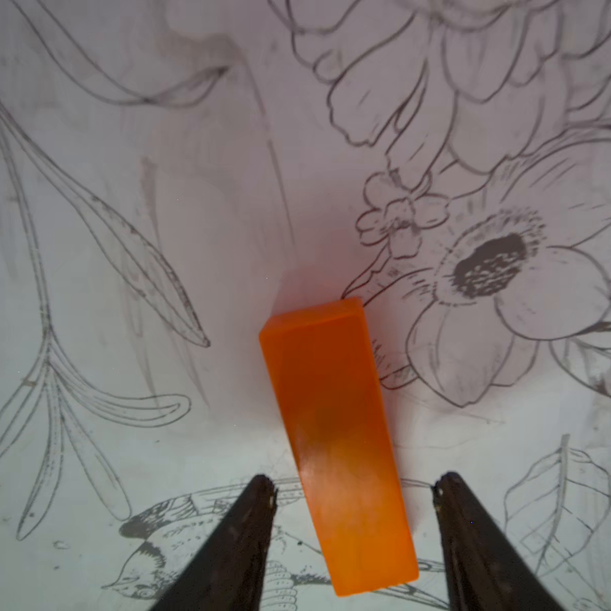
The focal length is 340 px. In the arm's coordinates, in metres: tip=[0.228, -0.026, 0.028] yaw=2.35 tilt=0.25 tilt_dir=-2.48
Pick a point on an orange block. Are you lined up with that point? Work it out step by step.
Orange block: at (336, 439)
Spot straight below the gripper: (358, 473)
Offset right in the picture: about -0.006 m
Offset up in the picture: about 0.011 m
Picture right, in the arm's axes = (cos(yaw), sin(yaw)) = (cos(2.35), sin(2.35)) = (-0.703, 0.711)
Picture up, in the arm's axes = (-sin(yaw), cos(yaw)) = (-0.711, -0.703)
Move = offset right * picture right + offset up * picture up = -0.006 * (-0.703, 0.711) + 0.011 * (-0.711, -0.703) = (-0.004, -0.012) m
Target = tip + move = (0.228, -0.026) + (-0.004, -0.012) = (0.224, -0.038) m
Distance to move = sqrt((-0.004)^2 + (-0.012)^2) = 0.013 m
Lined up (within 0.02 m)? 0.013 < 0.02, so yes
